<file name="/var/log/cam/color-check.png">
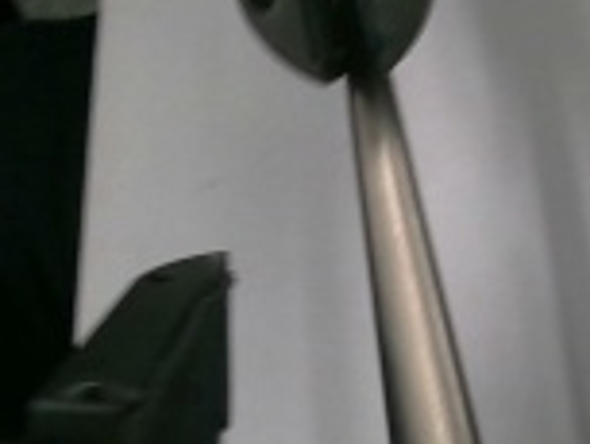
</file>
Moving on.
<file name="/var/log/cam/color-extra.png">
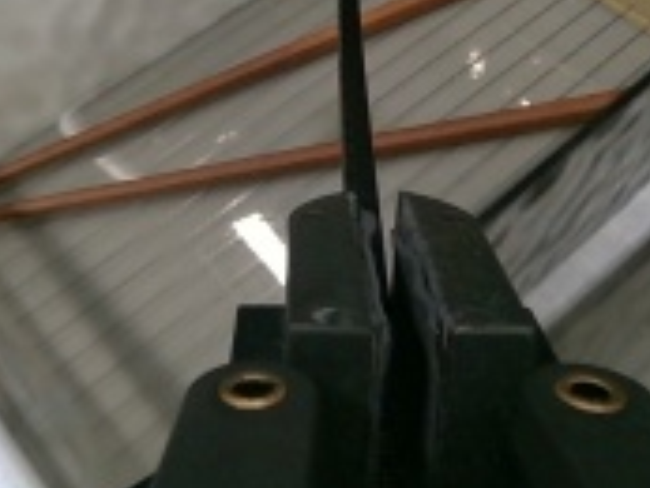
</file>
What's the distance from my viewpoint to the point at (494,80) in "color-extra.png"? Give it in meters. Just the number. 0.274
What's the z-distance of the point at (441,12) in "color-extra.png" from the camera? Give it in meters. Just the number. 0.292
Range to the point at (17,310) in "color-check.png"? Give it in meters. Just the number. 0.281
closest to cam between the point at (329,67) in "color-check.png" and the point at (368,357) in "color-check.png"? point at (329,67) in "color-check.png"
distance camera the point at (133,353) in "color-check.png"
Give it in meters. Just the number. 0.081
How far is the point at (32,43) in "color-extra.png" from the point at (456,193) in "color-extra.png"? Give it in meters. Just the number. 0.139
